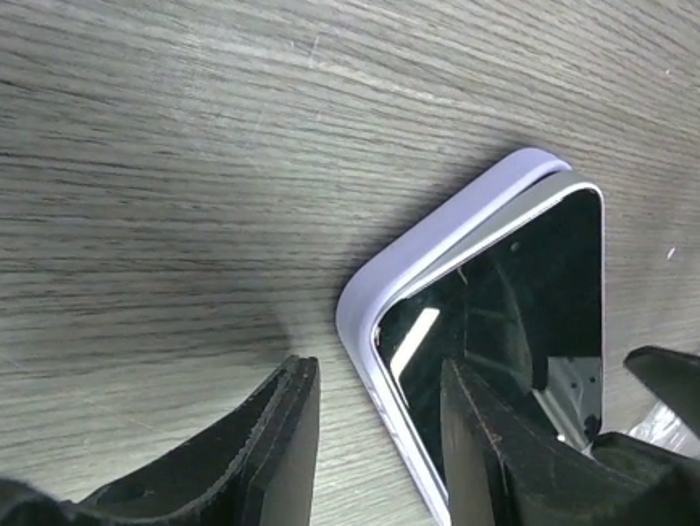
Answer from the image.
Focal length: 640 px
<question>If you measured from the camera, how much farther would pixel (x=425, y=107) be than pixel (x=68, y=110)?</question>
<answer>around 4.1 cm</answer>
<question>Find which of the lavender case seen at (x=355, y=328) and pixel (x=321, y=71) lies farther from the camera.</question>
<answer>the lavender case seen at (x=355, y=328)</answer>
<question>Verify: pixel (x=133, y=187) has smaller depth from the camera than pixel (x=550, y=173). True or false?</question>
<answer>true</answer>
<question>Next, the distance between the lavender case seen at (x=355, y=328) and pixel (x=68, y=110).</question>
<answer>around 7.5 cm</answer>
